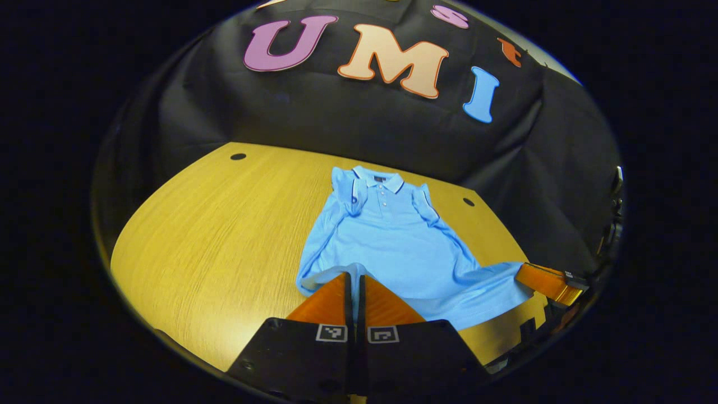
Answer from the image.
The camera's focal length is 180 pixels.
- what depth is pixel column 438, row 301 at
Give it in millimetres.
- 211 millimetres
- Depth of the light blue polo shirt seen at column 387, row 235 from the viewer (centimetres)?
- 33.4 centimetres
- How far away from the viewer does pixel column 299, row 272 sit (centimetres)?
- 22.5 centimetres
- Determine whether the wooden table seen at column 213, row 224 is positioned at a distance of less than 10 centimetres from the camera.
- No
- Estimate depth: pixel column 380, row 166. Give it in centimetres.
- 63.8 centimetres
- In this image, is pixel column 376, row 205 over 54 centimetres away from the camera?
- No
